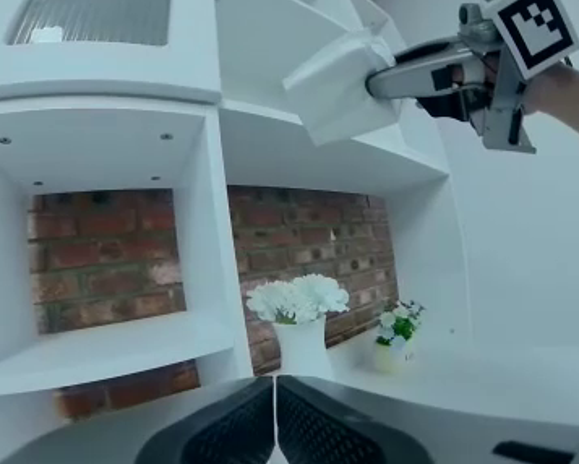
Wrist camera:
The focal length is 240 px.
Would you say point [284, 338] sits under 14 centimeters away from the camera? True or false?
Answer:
false
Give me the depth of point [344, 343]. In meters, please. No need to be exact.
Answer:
0.60 meters
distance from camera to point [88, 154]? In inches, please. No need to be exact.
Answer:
10 inches
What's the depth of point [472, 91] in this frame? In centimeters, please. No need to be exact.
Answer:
19 centimeters
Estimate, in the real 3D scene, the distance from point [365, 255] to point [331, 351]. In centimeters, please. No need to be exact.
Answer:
40 centimeters
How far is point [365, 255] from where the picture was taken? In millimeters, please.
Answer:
861 millimeters
